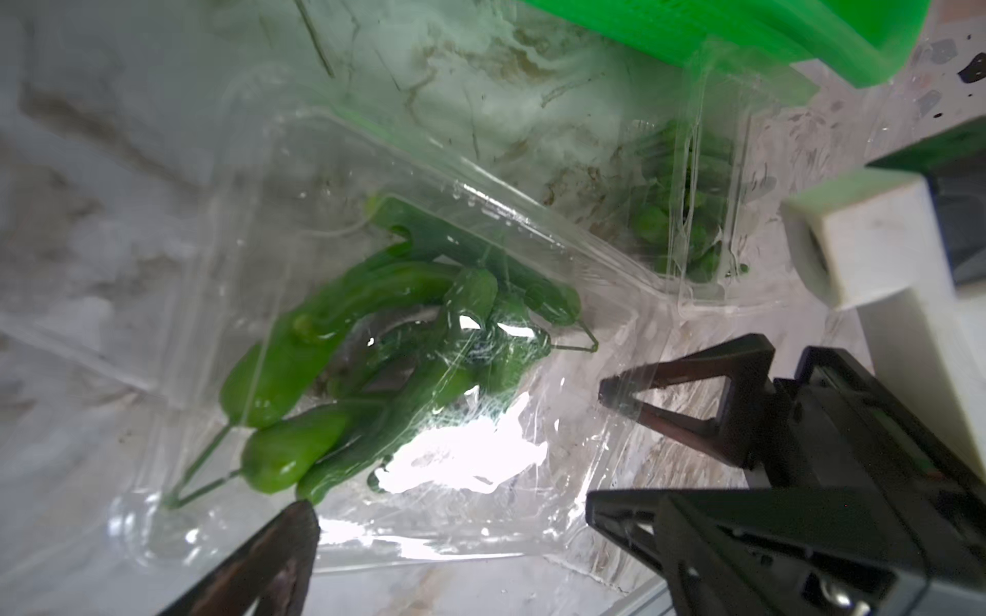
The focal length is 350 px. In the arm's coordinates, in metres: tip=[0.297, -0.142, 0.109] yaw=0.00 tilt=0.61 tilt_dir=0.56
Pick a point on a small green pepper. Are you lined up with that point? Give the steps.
Small green pepper: at (439, 381)
Going straight down, the gripper lands at: (420, 430)
Error right in the picture ≈ 0.008 m
Error up in the picture ≈ 0.018 m
Picture right, in the arm's axes = (cos(yaw), sin(yaw)) = (cos(0.00), sin(0.00)) = (1.000, 0.000)
Picture up, in the arm's axes = (-sin(yaw), cos(yaw)) = (0.000, 1.000)
Move = error right × picture right + error up × picture up = 0.008 × (1.000, 0.000) + 0.018 × (0.000, 1.000) = (0.008, 0.018) m
Goal = tip + move = (0.297, -0.142) + (0.008, 0.018) = (0.305, -0.124) m
Length of the move = √(0.008² + 0.018²) = 0.01970 m
Lined up (within 0.02 m)? 0.01970 < 0.02, so yes
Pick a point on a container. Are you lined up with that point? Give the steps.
Container: at (488, 482)
Going straight down, the gripper lands at: (420, 430)
Error right in the picture ≈ 0.056 m
Error up in the picture ≈ -0.065 m
Picture right, in the arm's axes = (cos(yaw), sin(yaw)) = (cos(0.00), sin(0.00)) = (1.000, 0.000)
Picture up, in the arm's axes = (-sin(yaw), cos(yaw)) = (0.000, 1.000)
Move = error right × picture right + error up × picture up = 0.056 × (1.000, 0.000) + (-0.065) × (0.000, 1.000) = (0.056, -0.065) m
Goal = tip + move = (0.297, -0.142) + (0.056, -0.065) = (0.353, -0.207) m
Length of the move = √(0.056² + (-0.065)²) = 0.086 m
Lined up (within 0.02 m)? 0.086 ≥ 0.02, so no
